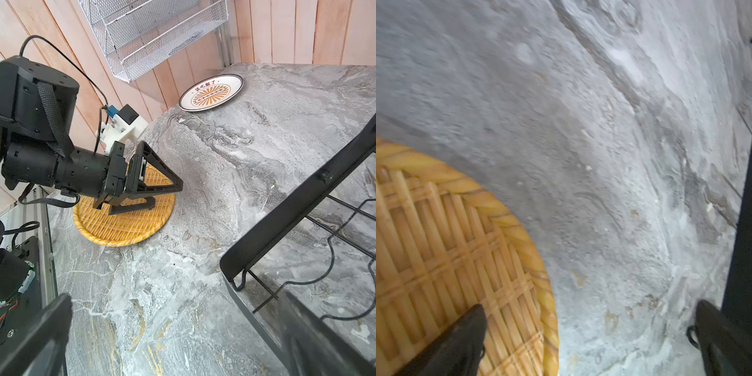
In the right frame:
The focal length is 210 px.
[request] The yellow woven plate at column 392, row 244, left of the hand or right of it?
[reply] left
